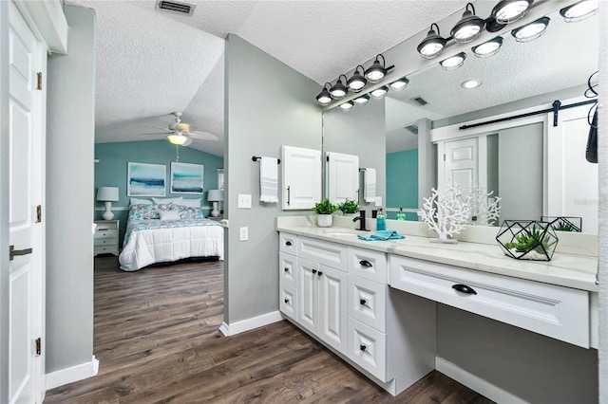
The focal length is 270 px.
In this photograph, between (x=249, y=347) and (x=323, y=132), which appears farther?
(x=323, y=132)

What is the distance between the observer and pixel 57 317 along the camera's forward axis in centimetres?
169

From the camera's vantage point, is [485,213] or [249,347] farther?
[249,347]

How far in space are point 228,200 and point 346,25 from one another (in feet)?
5.58

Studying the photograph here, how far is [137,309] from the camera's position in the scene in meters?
2.88

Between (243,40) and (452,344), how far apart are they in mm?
2904

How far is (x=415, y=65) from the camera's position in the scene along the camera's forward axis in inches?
81.1

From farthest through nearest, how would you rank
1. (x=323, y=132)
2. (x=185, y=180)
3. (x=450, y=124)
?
(x=185, y=180), (x=323, y=132), (x=450, y=124)

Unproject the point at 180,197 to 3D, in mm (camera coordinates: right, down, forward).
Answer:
(-3092, -107, 6789)

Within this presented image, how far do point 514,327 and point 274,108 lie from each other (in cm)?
243

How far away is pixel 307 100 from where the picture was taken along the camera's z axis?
113 inches

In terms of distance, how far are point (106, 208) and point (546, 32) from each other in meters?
7.09

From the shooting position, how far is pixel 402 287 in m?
1.52

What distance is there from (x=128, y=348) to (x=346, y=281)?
1798mm

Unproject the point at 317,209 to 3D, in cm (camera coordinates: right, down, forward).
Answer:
(13, 7, 265)

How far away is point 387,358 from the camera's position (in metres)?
1.58

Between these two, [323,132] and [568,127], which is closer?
[568,127]

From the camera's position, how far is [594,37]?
4.24 ft

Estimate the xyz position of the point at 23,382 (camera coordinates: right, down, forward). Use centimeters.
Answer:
(-138, 89, 134)

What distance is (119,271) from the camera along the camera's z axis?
4363mm

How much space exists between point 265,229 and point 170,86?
2370 mm

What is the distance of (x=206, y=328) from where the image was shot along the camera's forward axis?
2473 millimetres

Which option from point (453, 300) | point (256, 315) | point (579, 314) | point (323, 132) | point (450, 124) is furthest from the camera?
point (323, 132)
